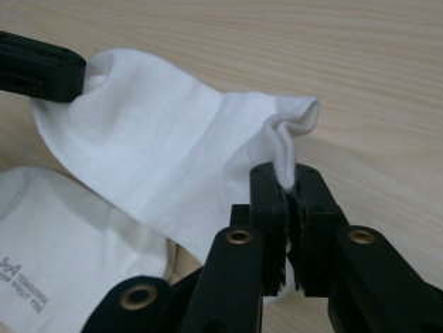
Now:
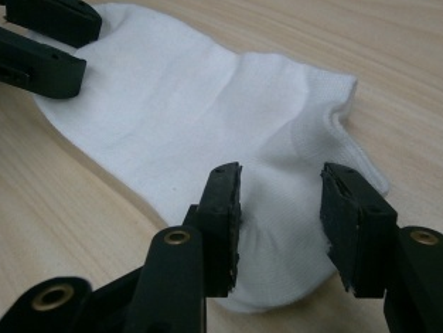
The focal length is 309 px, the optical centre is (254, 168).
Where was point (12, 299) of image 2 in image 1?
out of view
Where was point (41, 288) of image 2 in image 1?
on the gripper
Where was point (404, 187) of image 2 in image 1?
hidden
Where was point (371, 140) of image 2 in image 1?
hidden
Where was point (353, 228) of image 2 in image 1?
on the gripper
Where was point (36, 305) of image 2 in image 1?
on the gripper
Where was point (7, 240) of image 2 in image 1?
out of view
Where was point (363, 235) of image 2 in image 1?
on the gripper
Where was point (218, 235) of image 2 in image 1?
on the gripper
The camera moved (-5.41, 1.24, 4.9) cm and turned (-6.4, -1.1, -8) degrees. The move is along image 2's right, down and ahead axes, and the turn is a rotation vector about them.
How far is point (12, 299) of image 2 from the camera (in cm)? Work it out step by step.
Same point in image 1: out of view, so can't triangulate
Depth ≈ 11.6 cm
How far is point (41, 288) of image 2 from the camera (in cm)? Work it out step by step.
Same point in image 1: it moves with the camera, so can't triangulate
Depth ≈ 5.6 cm
